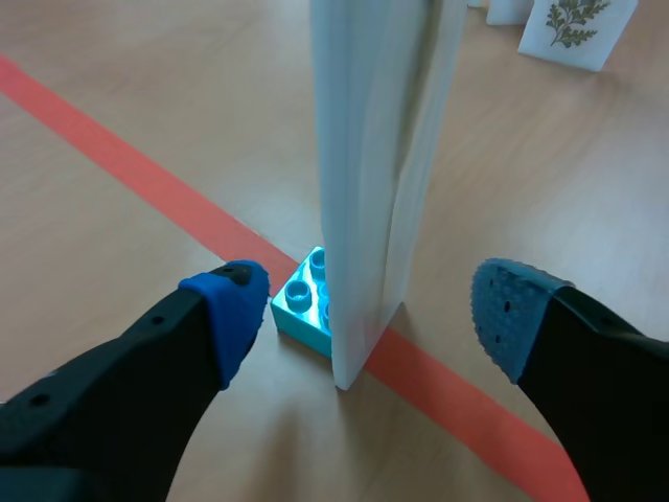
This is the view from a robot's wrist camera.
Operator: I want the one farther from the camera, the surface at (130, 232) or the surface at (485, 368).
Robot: the surface at (130, 232)
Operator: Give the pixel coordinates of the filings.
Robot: I don't see the filings anywhere in the frame.
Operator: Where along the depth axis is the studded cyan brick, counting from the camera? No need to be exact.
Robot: about 0.14 meters
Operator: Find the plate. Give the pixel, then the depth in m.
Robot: This photo doesn't show any plate.
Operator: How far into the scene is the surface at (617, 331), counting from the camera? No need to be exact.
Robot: about 0.08 meters
